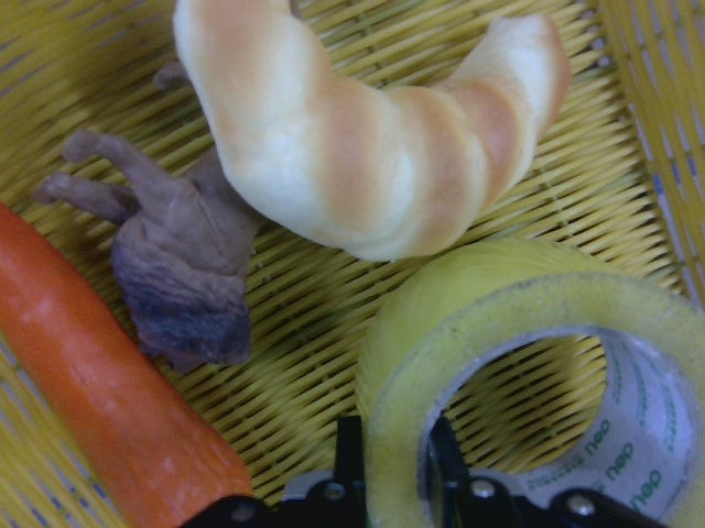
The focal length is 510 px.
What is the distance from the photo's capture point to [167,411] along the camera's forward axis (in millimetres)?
164

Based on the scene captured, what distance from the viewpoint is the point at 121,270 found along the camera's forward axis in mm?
145

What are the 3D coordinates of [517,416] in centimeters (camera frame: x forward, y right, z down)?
(21.5, 6.8, 6.4)

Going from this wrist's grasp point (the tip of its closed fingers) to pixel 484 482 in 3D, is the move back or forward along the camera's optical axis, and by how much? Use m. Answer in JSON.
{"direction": "back", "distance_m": 0.046}

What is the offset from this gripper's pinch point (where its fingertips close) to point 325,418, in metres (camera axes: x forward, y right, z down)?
(0.041, -0.023, 0.003)

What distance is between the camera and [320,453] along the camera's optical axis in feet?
0.670

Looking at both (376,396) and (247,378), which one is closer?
(376,396)

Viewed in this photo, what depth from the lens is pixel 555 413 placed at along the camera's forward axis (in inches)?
8.48

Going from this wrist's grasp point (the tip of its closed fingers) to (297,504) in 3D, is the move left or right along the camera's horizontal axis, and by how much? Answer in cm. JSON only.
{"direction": "left", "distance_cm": 2.4}

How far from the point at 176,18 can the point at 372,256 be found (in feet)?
0.256

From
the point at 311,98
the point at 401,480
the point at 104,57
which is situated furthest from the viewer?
the point at 104,57

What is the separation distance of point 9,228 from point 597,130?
202 mm

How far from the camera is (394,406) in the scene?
5.37 inches

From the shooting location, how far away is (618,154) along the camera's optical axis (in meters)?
0.195

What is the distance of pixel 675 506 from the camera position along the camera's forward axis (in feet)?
0.491

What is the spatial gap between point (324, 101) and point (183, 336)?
0.081 metres

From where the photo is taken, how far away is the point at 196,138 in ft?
0.560

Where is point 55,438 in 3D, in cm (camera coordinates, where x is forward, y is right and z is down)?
(16.4, -9.6, 5.6)

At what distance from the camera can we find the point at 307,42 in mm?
120

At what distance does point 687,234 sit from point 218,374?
0.188m

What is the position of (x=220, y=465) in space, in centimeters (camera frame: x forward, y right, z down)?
(16.7, -4.4, 6.6)

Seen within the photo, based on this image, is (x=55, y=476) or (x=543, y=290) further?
(x=55, y=476)

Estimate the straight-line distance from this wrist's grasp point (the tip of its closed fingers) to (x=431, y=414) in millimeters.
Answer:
30

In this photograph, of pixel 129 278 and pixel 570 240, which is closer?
pixel 129 278

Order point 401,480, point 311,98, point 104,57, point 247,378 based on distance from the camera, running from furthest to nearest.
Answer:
point 247,378
point 104,57
point 401,480
point 311,98

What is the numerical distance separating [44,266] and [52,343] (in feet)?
0.076

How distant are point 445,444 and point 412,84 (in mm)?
119
